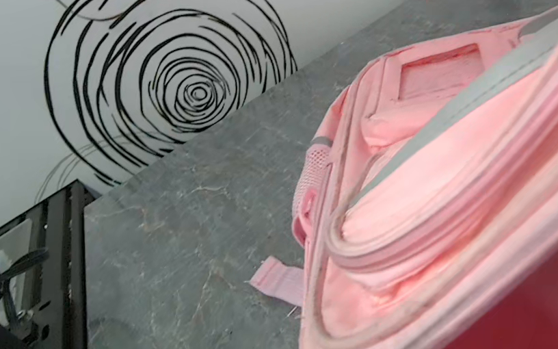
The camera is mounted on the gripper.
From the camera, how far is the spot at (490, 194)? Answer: 0.114 m.
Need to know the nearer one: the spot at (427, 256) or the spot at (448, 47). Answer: The spot at (427, 256).
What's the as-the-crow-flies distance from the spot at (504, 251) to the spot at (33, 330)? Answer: 0.439 m.
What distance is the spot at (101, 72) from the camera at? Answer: 0.622 m.
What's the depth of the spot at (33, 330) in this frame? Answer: 0.447 m.
